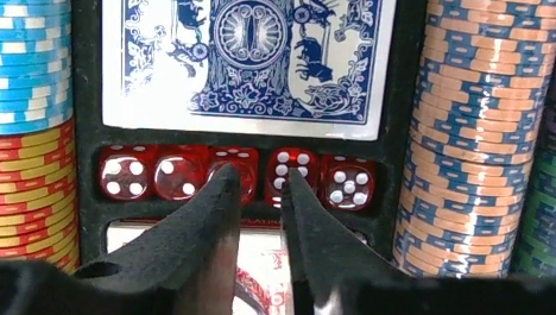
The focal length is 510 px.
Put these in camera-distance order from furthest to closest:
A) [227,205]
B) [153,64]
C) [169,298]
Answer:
[153,64]
[227,205]
[169,298]

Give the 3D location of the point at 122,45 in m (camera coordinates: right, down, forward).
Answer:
(-0.048, -0.035, 0.157)

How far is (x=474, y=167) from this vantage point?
153 mm

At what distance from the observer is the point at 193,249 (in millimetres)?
89

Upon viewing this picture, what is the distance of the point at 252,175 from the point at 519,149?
0.279 ft

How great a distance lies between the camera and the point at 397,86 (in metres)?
0.17

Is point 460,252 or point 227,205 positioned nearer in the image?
point 227,205

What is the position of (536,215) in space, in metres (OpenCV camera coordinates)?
(0.088, 0.020, 0.175)

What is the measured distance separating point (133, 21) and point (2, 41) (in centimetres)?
3.6

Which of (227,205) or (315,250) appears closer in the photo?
(315,250)

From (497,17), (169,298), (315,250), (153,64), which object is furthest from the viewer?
(153,64)

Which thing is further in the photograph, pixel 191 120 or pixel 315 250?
pixel 191 120

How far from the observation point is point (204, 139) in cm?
17.6

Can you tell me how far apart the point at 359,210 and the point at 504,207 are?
0.157 ft

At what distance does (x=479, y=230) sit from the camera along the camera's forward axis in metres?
0.16

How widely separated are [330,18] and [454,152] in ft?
0.18

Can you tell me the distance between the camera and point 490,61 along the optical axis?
0.14 meters

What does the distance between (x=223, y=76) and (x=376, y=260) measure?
0.307ft

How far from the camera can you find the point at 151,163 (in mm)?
174

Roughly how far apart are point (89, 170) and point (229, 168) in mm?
57

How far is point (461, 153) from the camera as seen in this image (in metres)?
0.15

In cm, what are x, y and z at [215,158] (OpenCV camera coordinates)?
(-2.1, 0.0, 17.4)

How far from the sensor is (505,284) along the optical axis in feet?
0.12
